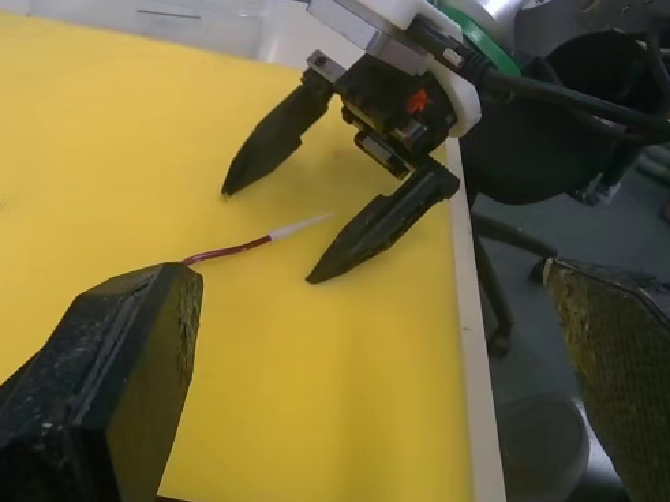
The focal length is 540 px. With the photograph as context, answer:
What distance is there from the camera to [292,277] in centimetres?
24.4

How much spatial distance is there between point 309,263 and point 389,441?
0.296 ft

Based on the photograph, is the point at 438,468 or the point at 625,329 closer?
the point at 625,329

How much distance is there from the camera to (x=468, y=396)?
8.39 inches

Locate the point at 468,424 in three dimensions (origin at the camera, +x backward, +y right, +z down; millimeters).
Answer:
(-204, 50, 65)

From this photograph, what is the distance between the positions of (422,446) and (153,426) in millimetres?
142

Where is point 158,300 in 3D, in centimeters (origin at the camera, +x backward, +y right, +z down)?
(-7.7, -2.5, 0.7)

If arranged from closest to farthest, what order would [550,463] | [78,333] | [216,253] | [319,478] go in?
[78,333] → [319,478] → [216,253] → [550,463]

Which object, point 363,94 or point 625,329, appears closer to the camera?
point 625,329

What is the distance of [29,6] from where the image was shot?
1.388ft

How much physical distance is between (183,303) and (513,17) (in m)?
0.217

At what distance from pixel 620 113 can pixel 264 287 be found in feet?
0.531

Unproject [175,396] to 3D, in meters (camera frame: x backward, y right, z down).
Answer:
(-0.083, -0.024, 0.022)

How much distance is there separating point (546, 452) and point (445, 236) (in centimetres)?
15.6

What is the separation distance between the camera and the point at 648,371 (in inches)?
2.83

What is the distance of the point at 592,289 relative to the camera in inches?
3.41

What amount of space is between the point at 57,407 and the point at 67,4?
0.460 m

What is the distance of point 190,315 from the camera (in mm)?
93

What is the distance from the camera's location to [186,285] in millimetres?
91

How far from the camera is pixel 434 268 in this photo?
265 millimetres

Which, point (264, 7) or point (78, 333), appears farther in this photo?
point (264, 7)

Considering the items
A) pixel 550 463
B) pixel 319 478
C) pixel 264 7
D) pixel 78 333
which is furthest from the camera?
pixel 264 7

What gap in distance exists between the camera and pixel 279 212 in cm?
27.6
